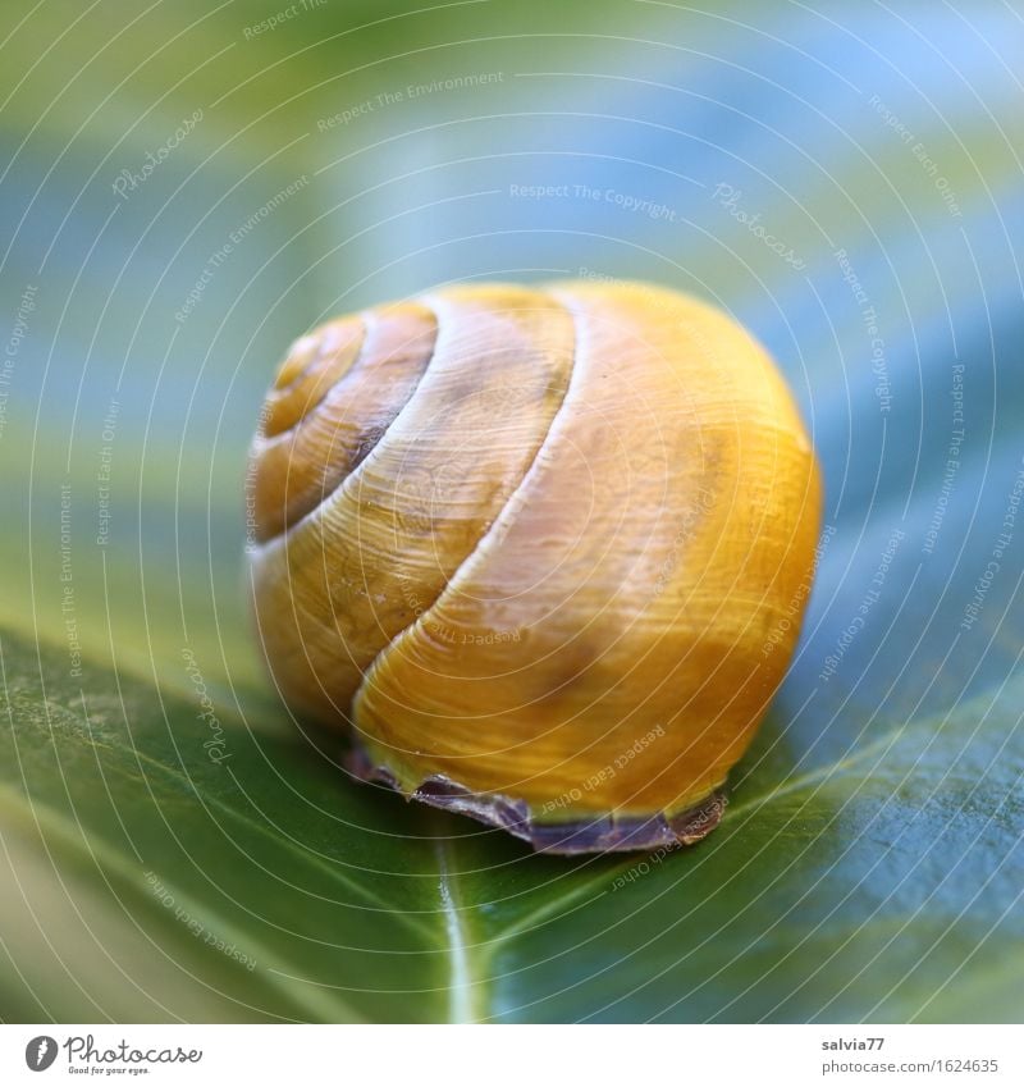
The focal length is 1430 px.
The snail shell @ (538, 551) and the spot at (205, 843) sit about 1.7 cm from each other.
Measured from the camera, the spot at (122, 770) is 5.3 cm away.
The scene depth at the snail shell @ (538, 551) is 4.6 cm.
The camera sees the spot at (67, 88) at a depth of 5.4 cm.
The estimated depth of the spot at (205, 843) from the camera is 5.2 cm.
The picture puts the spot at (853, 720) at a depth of 5.4 cm.
